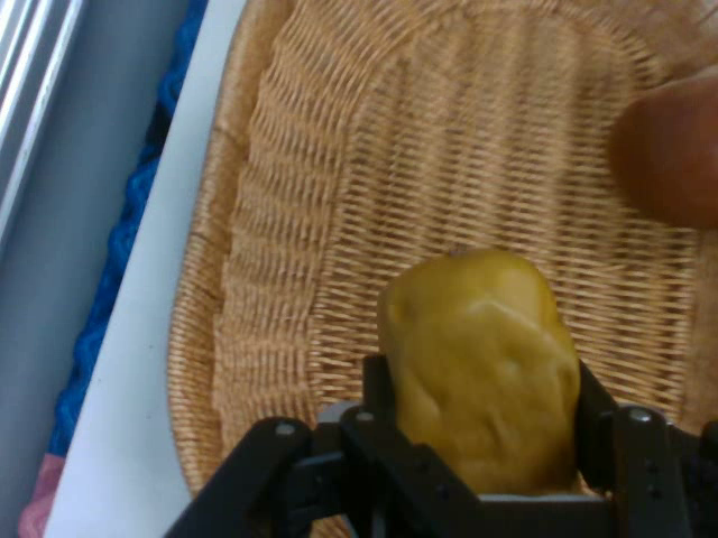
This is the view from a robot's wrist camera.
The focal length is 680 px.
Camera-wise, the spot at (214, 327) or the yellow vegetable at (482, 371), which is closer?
the yellow vegetable at (482, 371)
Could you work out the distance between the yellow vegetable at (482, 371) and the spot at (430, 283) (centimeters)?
approx. 2.6 centimeters
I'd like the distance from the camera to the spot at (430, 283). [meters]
approx. 0.165 meters
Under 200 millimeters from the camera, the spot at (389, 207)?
no
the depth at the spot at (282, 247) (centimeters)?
approx. 33.9 centimeters
